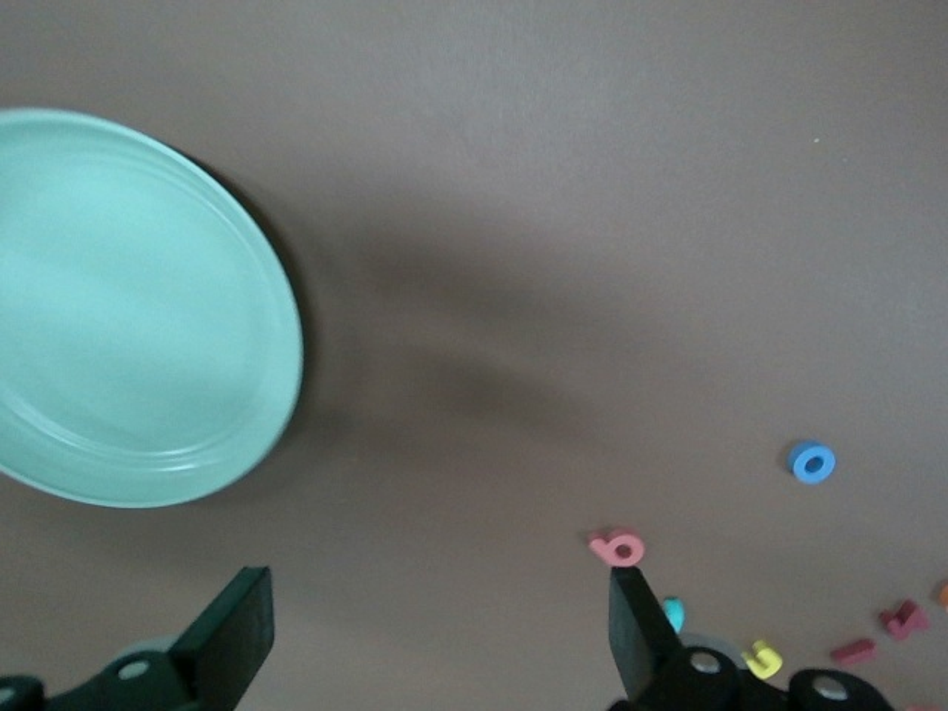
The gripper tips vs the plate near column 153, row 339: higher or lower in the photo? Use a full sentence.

The gripper tips are lower in the photo.

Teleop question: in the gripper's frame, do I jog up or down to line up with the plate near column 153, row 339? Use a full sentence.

For pointing at the plate near column 153, row 339, the required vertical shift in the end effector's frame is up.

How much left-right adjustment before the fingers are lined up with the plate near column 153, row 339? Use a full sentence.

Compared with the fingertips, the plate near column 153, row 339 sits off to the side by 6.4 inches to the left.

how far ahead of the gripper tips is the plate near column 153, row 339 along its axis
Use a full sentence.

Along where the gripper points, the separation between its tips and the plate near column 153, row 339 is 5.7 inches.

